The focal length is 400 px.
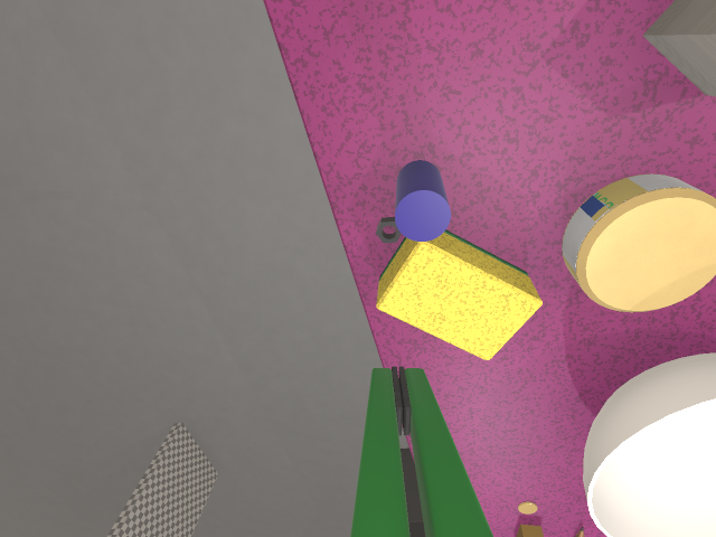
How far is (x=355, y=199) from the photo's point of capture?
0.276m

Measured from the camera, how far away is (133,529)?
4.969 feet

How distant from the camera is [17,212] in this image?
138.5cm

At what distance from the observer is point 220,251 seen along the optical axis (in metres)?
1.381

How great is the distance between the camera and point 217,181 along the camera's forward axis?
1255 mm

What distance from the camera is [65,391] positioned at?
1846 mm

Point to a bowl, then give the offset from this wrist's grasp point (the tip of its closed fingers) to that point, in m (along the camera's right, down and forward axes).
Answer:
(660, 460), offset (0.256, 0.133, 0.215)

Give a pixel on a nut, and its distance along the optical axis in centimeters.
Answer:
[387, 236], 28.2 centimeters

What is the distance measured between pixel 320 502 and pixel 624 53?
233.9cm

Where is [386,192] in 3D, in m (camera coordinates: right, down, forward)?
(0.019, -0.051, 0.271)

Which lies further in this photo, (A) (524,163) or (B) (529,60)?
(A) (524,163)

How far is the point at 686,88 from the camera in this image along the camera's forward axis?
0.733ft

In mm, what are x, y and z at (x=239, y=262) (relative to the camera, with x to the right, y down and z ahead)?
(-414, -22, 1397)

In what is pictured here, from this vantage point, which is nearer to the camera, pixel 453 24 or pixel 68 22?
pixel 453 24

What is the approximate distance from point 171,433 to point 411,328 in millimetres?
1886

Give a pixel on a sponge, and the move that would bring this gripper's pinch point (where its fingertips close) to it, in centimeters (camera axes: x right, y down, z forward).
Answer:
[458, 293], offset (5.1, -2.2, 11.8)

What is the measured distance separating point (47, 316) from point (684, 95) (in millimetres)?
2031

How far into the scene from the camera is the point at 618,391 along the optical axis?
0.304m

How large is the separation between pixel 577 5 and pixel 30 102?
151.0cm

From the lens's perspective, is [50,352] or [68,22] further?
[50,352]

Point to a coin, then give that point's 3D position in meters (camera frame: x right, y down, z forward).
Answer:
(527, 508), at (0.183, 0.258, 0.428)

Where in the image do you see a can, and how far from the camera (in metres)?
(642, 243), 0.234 metres

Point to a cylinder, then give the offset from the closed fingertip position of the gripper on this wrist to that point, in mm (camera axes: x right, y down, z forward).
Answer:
[421, 201], offset (19, -74, 70)
